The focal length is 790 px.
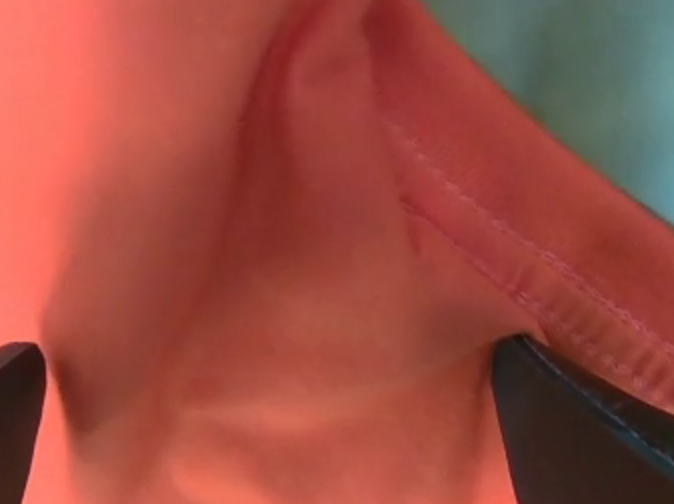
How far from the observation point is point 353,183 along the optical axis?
135 mm

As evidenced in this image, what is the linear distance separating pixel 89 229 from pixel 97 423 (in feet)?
0.126

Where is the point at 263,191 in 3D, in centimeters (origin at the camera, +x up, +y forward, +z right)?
(1.1, 13.9, -1.3)

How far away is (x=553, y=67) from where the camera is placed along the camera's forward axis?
5.19 inches

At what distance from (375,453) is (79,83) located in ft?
0.283

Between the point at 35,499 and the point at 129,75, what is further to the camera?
the point at 35,499

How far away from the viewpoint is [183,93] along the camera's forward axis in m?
0.133

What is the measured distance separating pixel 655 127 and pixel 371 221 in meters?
0.049

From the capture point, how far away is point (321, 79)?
13.2cm

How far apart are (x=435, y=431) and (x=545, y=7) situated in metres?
0.077

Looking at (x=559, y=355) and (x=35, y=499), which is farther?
(x=35, y=499)

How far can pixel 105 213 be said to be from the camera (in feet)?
0.460

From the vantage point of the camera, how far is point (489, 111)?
0.136 m

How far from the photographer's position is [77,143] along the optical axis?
140 mm

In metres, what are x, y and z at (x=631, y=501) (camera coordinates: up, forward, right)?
(-0.029, 0.092, 0.034)

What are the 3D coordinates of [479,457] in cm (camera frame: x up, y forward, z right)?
(-3.9, 15.0, 2.7)

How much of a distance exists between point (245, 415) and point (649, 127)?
0.285ft

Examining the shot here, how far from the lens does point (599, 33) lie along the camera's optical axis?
0.129 meters

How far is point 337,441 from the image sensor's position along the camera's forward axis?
14.8cm

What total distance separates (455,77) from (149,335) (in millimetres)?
71
